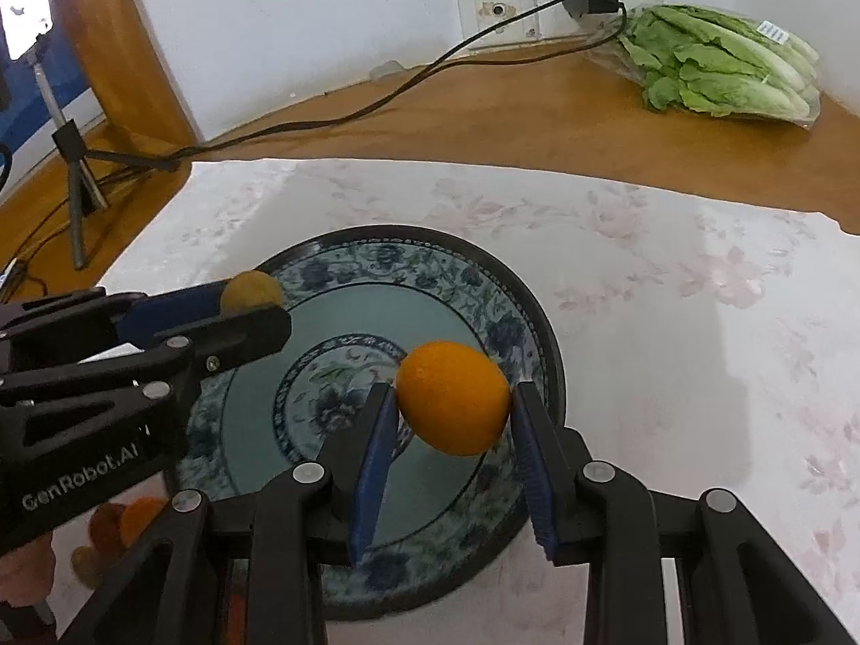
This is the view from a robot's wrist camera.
<question>To pick up the bright orange seen at <453, 395>, how wide is it across, in millimeters? Reply in plain English.</question>
<answer>Maybe 33 mm.</answer>
<question>In this picture, how far from the camera is the blue-patterned plate, in millimeters? Reply in plain English.</question>
<answer>Its depth is about 194 mm.</answer>
<question>How far into the scene is the bright orange seen at <453, 395>, counting from the camera, in millimeters? Reply in plain English.</question>
<answer>Approximately 110 mm.</answer>
